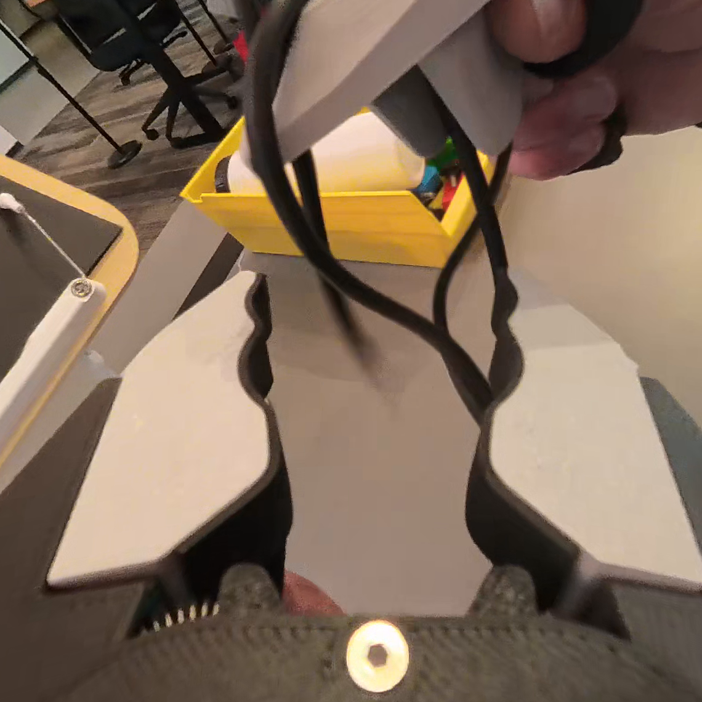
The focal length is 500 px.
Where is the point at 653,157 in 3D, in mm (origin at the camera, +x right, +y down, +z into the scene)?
(254, -164, 388)

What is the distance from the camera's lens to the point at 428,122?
134 mm

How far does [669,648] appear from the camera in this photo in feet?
0.175

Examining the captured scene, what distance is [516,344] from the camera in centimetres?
9.5

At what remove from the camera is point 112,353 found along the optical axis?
599mm

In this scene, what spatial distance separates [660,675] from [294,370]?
40.9 cm

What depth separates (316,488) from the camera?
37.5 cm

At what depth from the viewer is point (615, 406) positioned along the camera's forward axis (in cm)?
8.1

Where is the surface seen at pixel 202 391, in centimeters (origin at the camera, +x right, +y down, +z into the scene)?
(-2.5, 0.6, 8.9)

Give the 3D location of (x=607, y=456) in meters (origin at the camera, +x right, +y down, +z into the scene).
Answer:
(0.039, 0.015, 0.073)

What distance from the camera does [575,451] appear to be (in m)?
0.075

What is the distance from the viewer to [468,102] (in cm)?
10.7

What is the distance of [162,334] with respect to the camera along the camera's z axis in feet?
0.336
